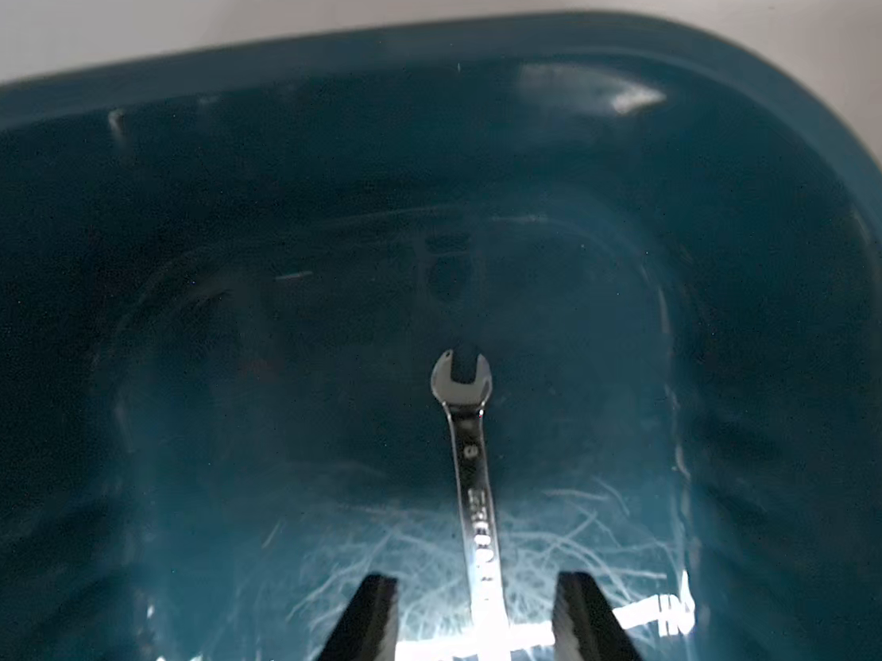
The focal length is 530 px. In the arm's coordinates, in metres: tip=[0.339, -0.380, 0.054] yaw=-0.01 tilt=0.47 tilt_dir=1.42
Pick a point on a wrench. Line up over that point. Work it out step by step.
Wrench: at (465, 398)
Going straight down, the gripper lands at: (472, 511)
Error right in the image ≈ -0.001 m
Error up in the image ≈ 0.026 m
Image right, in the arm's axes = (cos(yaw), sin(yaw)) = (cos(-0.01), sin(-0.01)) = (1.000, -0.010)
Image up, in the arm's axes = (-sin(yaw), cos(yaw)) = (0.010, 1.000)
Move = error right × image right + error up × image up = -0.001 × (1.000, -0.010) + 0.026 × (0.010, 1.000) = (-0.001, 0.026) m
New position = tip + move = (0.339, -0.380) + (-0.001, 0.026) = (0.338, -0.354) m
Distance to move = √((-0.001)² + 0.026²) = 0.026 m
Lined up to begin with (within 0.02 m)? 0.026 ≥ 0.02, so no
